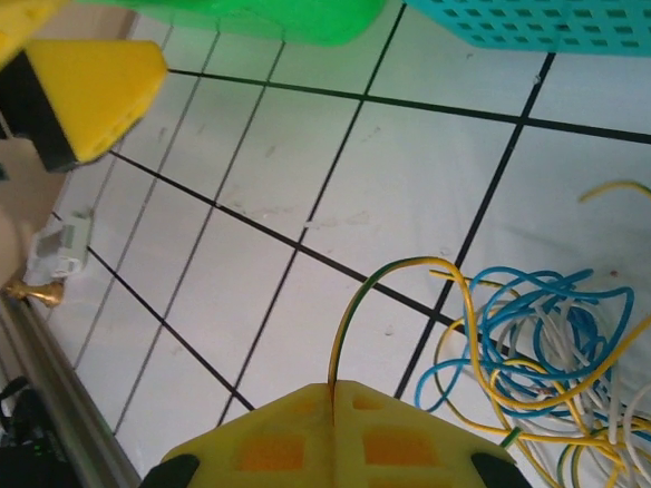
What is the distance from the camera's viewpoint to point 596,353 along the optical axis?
16.1cm

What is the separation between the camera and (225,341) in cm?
29.2

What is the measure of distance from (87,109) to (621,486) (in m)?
0.261

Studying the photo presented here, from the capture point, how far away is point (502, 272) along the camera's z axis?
19.4 cm

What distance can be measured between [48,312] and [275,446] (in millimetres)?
501

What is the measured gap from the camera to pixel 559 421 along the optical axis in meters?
0.166

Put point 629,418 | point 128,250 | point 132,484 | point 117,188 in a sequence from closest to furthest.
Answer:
point 629,418 → point 132,484 → point 128,250 → point 117,188

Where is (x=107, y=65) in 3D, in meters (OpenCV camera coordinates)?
(-0.100, -0.082, 0.199)

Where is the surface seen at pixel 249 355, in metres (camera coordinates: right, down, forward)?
(-0.048, 0.070, 0.275)

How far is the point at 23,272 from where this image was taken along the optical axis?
605mm

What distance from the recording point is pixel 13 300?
1.751 ft

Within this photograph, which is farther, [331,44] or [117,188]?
[117,188]

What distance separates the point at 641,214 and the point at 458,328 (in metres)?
0.085

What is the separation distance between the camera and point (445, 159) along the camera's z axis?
0.226m

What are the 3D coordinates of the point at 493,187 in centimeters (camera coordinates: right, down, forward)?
(7.9, -2.6, 20.7)

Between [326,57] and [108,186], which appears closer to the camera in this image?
[326,57]

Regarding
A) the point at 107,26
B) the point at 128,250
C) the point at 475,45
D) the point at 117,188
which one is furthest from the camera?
the point at 107,26

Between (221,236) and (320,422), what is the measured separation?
0.866ft

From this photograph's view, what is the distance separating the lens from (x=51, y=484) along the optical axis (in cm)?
35.6

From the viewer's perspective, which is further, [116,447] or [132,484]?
[116,447]

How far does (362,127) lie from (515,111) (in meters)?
0.089

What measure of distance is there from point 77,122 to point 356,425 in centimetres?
19.4

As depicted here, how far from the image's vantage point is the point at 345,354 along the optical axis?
23.2 cm
